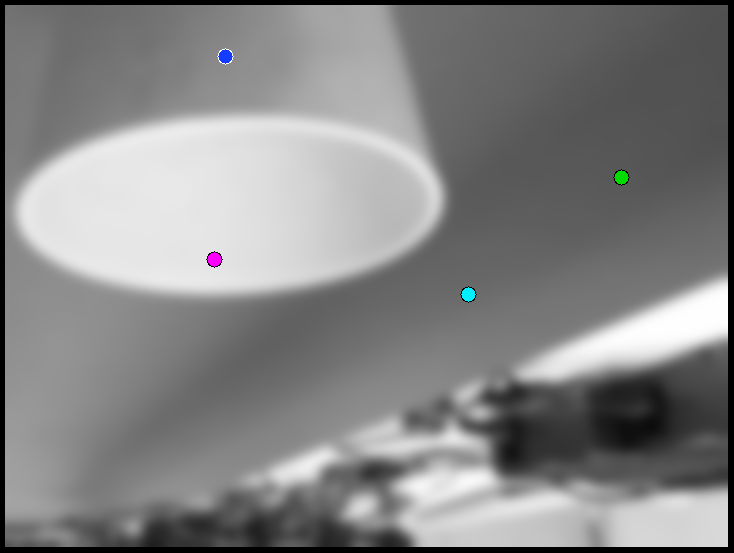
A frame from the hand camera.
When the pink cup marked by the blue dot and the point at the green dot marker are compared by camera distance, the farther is the point at the green dot marker.
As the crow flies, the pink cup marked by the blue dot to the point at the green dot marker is 256 mm.
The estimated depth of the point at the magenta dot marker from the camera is 194 mm.
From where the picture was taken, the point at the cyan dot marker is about 479 mm away.
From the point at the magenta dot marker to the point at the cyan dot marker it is 297 mm.
